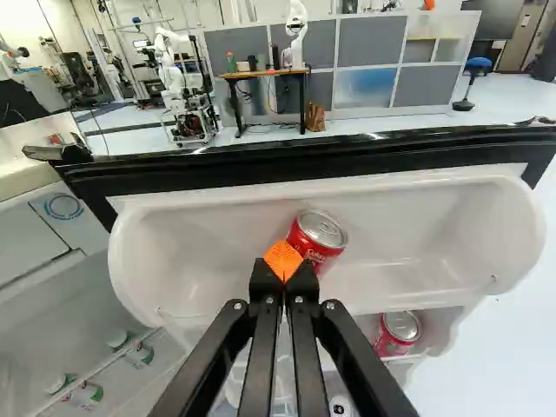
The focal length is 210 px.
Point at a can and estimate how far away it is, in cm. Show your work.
Position in the image: (317, 236)
Opposite edges: (296, 218), (336, 257)
Apparent span = √((336 − 296)² + (257 − 218)²) = 56 px
Real span ≈ 5.0 cm
Depth = focal length × real span ÷ apparent span = 210 × 5.0 ÷ 56 = 18.8 cm
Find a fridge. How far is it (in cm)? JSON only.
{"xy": [435, 206], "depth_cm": 19.9}
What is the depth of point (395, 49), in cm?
250.5
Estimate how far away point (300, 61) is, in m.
2.287
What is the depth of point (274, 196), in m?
0.176
